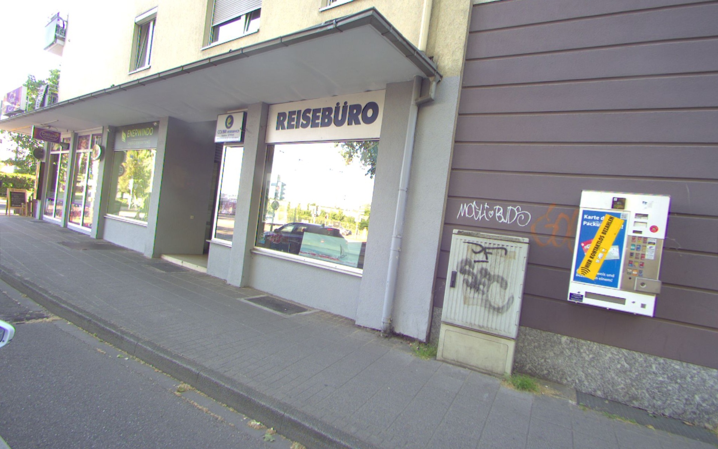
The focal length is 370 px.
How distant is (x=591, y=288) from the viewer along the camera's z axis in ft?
11.2

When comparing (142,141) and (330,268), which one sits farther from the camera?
(142,141)

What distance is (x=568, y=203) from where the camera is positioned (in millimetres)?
3762

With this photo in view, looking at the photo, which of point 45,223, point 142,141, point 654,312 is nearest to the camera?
point 654,312

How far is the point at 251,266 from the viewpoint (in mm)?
6539

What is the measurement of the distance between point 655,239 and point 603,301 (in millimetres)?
662

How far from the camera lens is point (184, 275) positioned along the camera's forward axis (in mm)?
7131

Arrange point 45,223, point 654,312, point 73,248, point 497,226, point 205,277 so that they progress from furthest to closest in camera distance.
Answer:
point 45,223 → point 73,248 → point 205,277 → point 497,226 → point 654,312

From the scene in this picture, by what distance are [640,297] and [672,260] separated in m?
0.49

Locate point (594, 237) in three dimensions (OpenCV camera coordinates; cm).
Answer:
(217, 3, 343)

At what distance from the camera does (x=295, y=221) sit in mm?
9017

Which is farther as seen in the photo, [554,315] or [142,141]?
[142,141]

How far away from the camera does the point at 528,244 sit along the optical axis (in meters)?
3.66

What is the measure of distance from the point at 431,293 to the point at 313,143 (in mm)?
3022

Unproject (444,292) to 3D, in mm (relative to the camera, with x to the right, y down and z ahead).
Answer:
(975, 647, 4320)

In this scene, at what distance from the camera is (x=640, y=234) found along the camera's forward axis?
3262mm

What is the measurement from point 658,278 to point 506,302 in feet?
4.15

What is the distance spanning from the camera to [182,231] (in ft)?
29.4

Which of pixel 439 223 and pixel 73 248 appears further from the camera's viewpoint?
pixel 73 248

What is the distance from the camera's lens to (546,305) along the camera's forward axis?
382cm

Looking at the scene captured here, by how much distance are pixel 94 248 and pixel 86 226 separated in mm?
3192

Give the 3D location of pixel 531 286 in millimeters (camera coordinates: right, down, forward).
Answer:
(1790, 524, 3873)

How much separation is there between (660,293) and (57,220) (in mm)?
16900
